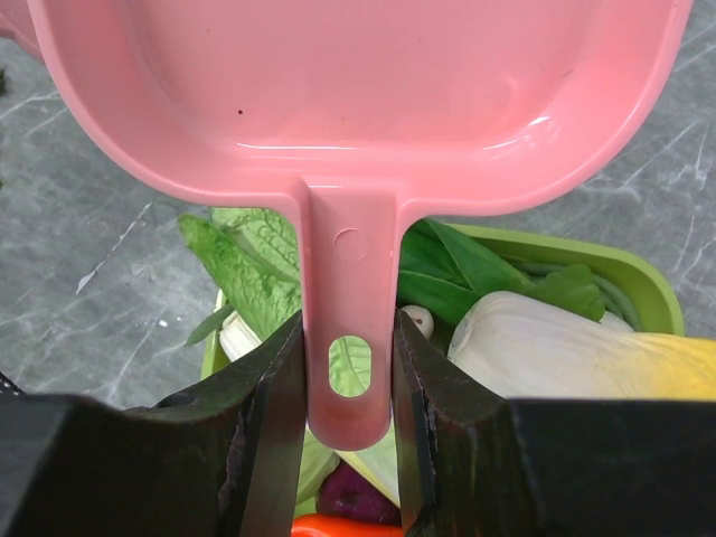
Estimate depth: the point at (415, 156). (in inches) Leave out the unit.

5.0

Say whether the point at (382, 248) is located less than 2.9 inches from the camera that shot this.

no

Guess how far the point at (150, 102) is from the lens. (in inches) Leave out the unit.

4.6

Please report the distance between the lens and the point at (260, 350). (in inches) Leave out the unit.

4.1

